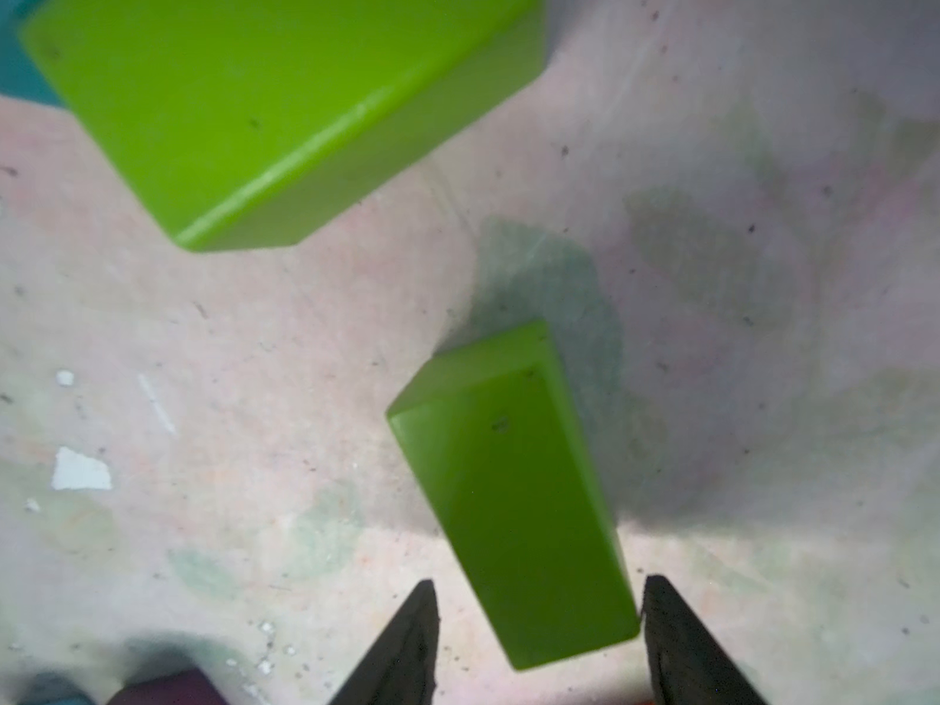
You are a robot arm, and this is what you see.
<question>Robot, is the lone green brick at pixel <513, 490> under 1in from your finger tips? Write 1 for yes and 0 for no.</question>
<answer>0</answer>
